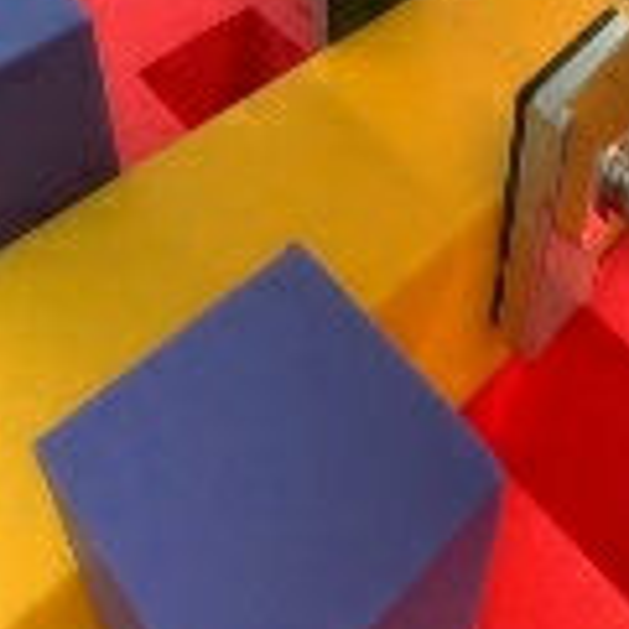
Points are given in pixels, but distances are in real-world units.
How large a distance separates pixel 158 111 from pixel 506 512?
0.107m

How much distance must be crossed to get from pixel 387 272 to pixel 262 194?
21 mm

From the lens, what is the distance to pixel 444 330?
0.123 m

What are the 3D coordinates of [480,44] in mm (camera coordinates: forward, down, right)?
(139, -34, 28)

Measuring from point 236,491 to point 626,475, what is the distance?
0.114 meters

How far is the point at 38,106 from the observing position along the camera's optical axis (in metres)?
0.113

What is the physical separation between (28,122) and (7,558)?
0.046 m

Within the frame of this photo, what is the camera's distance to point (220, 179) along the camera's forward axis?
121 millimetres

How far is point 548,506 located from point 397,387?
0.392ft

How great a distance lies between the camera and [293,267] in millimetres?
86

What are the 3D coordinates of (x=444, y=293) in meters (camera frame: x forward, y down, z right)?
(0.118, -0.002, 0.019)

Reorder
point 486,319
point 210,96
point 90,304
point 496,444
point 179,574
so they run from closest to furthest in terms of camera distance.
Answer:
1. point 179,574
2. point 90,304
3. point 486,319
4. point 496,444
5. point 210,96

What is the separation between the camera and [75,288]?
110mm

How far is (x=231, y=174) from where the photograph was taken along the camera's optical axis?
12.2 centimetres

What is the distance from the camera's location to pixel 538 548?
127mm

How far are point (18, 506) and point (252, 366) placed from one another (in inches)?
1.24

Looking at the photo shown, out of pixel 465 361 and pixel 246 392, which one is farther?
pixel 465 361

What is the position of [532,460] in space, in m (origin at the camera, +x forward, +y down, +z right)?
(0.180, 0.025, 0.050)

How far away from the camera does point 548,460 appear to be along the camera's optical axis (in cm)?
17.7

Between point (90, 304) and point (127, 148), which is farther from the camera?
point (127, 148)

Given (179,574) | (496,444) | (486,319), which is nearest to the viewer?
(179,574)

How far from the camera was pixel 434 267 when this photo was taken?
0.112 m
